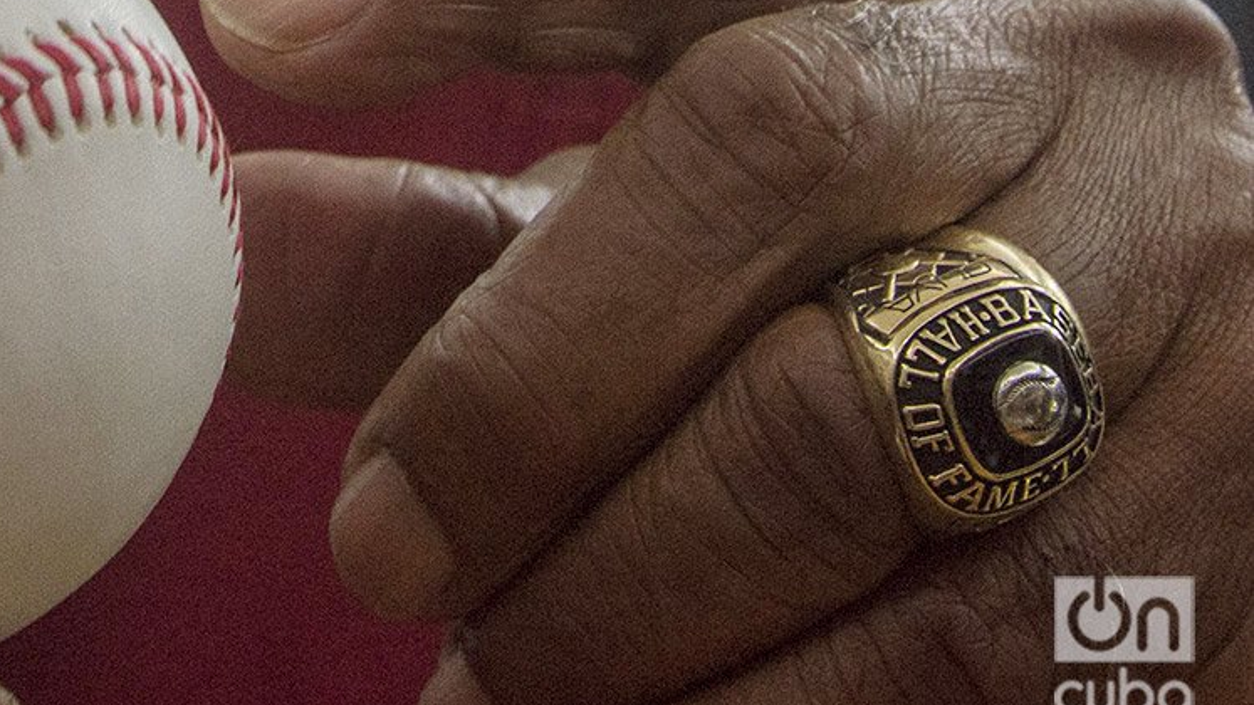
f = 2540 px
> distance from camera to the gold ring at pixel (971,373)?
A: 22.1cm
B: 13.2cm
A
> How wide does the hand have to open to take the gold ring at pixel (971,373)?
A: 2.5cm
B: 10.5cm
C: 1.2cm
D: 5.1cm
A
